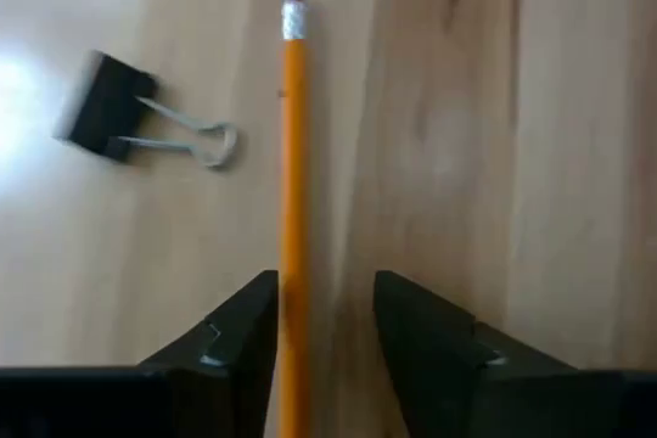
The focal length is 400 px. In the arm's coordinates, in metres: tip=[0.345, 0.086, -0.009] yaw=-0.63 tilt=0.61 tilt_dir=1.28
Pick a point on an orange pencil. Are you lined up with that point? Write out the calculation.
Orange pencil: at (295, 134)
Spot straight below the gripper: (337, 292)
Offset right in the picture ≈ -0.010 m
Offset up in the picture ≈ 0.048 m
Picture right, in the arm's axes = (cos(yaw), sin(yaw)) = (cos(-0.63), sin(-0.63)) = (0.808, -0.589)
Picture up, in the arm's axes = (-sin(yaw), cos(yaw)) = (0.589, 0.808)
Move = offset right * picture right + offset up * picture up = -0.010 * (0.808, -0.589) + 0.048 * (0.589, 0.808) = (0.020, 0.045) m
Target = tip + move = (0.345, 0.086) + (0.020, 0.045) = (0.365, 0.131) m
Length of the move = sqrt(0.020^2 + 0.045^2) = 0.049 m
Lined up (within 0.02 m)? 0.049 >= 0.02, so no
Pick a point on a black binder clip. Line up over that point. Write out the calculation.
Black binder clip: at (121, 108)
Spot straight below the gripper: (337, 292)
Offset right in the picture ≈ -0.071 m
Offset up in the picture ≈ 0.062 m
Picture right, in the arm's axes = (cos(yaw), sin(yaw)) = (cos(-0.63), sin(-0.63)) = (0.808, -0.589)
Picture up, in the arm's axes = (-sin(yaw), cos(yaw)) = (0.589, 0.808)
Move = offset right * picture right + offset up * picture up = -0.071 * (0.808, -0.589) + 0.062 * (0.589, 0.808) = (-0.021, 0.092) m
Target = tip + move = (0.345, 0.086) + (-0.021, 0.092) = (0.324, 0.178) m
Length of the move = sqrt((-0.021)^2 + 0.092^2) = 0.094 m
Already lined up (within 0.02 m)? 0.094 >= 0.02, so no
